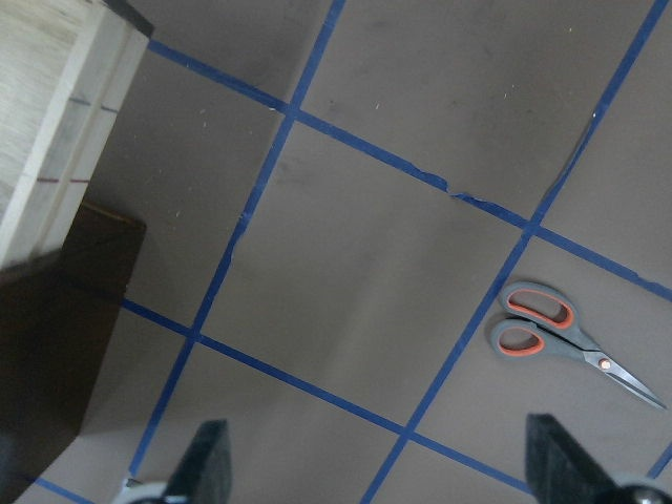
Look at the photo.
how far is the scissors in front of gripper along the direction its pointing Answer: about 297 mm
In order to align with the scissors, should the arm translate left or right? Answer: right
